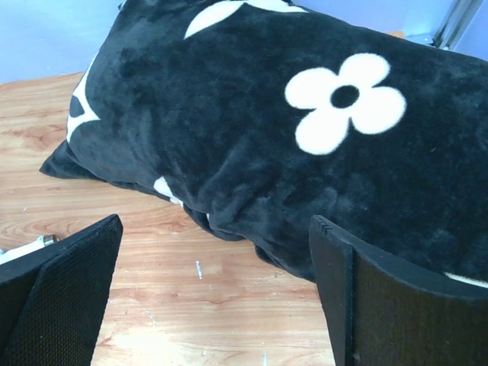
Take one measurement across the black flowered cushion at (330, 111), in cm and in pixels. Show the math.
True size ~ 27.0 cm
Opposite edges: (285, 268), (356, 26)
Apparent size = sqrt((356 - 285)**2 + (268 - 26)**2) = 252 px
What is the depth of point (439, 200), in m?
0.27
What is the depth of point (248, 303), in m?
0.44
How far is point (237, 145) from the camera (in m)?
0.33
